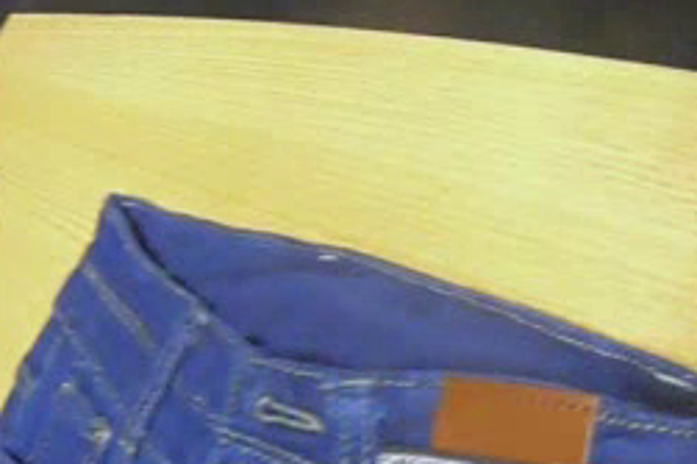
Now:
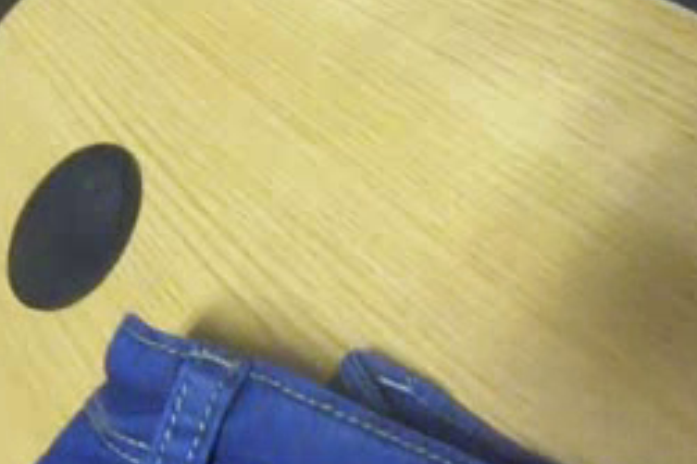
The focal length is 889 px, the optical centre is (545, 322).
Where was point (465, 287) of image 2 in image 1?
[96, 164]
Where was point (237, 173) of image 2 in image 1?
[32, 163]
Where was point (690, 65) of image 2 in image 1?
[170, 44]
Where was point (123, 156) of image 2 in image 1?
out of view
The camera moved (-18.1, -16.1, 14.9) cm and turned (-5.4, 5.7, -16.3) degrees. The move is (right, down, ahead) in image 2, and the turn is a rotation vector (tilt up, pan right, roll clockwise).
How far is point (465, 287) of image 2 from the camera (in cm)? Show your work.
Same point in image 1: (96, 164)
Lens distortion: too large to triangulate
Depth by eye ≈ 17.2 cm
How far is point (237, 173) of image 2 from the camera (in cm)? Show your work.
Same point in image 1: (32, 163)
Lens distortion: too large to triangulate
Depth by eye ≈ 20.3 cm
